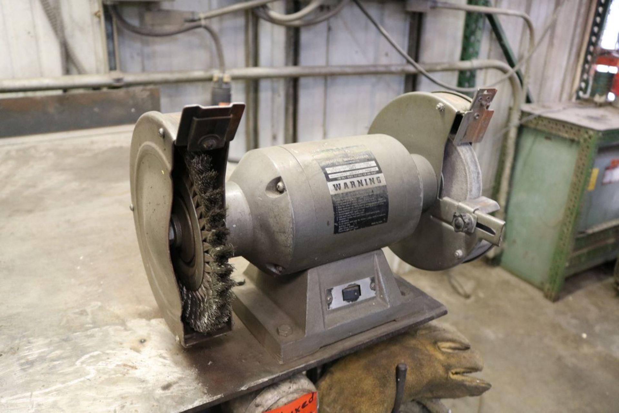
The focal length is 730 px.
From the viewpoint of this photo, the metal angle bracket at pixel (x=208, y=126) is twenty-five inches away.
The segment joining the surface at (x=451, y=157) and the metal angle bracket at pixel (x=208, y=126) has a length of twelve inches.
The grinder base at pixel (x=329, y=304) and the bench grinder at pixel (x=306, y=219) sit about five inches from each other.
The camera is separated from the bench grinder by twenty-eight inches.
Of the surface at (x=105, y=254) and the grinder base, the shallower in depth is the grinder base.
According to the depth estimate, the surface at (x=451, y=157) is thirty-two inches from the camera.
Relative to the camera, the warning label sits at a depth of twenty-nine inches.
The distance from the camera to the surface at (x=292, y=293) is thirty-one inches.
